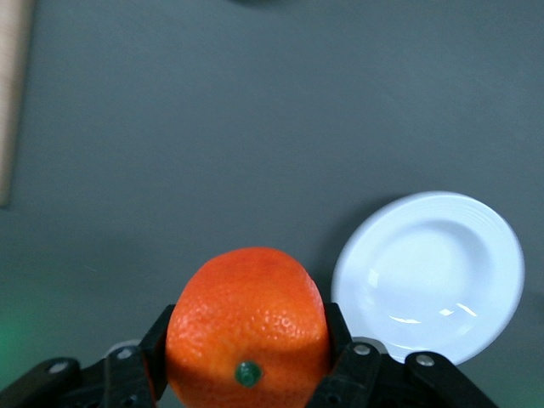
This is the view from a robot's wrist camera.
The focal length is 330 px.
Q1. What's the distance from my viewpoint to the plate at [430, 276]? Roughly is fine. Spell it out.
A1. Forty centimetres.

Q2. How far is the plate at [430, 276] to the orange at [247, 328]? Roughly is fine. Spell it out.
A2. Thirty-five centimetres.

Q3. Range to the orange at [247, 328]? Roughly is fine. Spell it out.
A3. Twelve centimetres.

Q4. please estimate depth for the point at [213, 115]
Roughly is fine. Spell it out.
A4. Thirty-five centimetres.

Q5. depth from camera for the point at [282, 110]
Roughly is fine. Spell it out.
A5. Thirty-five centimetres.

